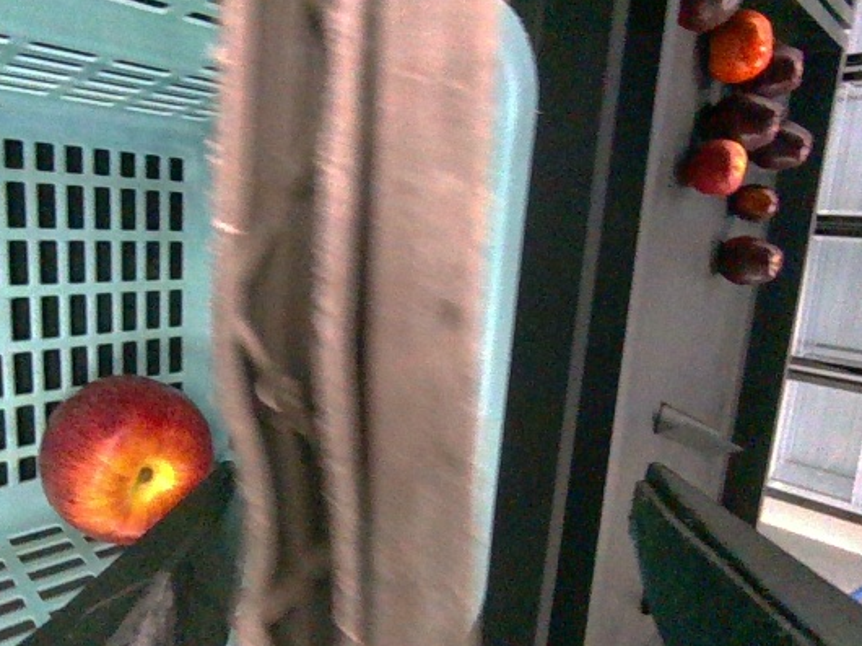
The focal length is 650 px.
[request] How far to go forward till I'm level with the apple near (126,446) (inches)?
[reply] Approx. 6.2 inches.
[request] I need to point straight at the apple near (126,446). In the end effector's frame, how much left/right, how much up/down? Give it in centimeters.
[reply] 12.6 centimeters to the left / 12.2 centimeters down.
